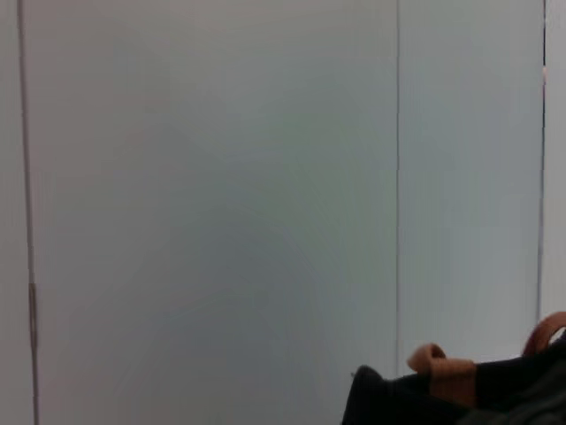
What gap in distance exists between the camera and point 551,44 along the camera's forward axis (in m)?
0.879

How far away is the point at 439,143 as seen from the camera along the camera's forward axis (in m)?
0.667

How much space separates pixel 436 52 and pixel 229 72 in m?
0.335

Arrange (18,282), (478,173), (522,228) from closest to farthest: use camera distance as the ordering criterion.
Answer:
(18,282) → (478,173) → (522,228)

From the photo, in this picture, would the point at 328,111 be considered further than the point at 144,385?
Yes

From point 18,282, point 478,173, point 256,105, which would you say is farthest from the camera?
point 478,173

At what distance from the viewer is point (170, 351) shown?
0.409 m

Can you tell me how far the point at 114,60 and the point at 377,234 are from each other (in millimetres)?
330

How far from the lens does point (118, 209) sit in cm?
37.4

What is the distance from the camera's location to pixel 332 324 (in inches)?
21.15

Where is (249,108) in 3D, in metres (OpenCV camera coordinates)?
(-0.023, -0.089, 0.449)

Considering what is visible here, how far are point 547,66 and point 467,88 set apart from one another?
0.265 m

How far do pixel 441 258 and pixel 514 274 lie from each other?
0.232 metres

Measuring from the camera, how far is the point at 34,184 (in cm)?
33.7

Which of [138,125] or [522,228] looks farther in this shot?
[522,228]

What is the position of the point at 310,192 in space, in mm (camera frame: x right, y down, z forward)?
(32, -21, 505)

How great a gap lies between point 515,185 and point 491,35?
8.90 inches

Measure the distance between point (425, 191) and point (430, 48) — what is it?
0.563 feet

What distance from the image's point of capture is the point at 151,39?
1.259 ft

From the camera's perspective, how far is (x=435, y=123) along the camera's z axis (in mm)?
660

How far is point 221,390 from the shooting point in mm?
445

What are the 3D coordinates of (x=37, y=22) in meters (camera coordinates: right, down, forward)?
(-0.147, -0.118, 0.333)

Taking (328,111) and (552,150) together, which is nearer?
(328,111)
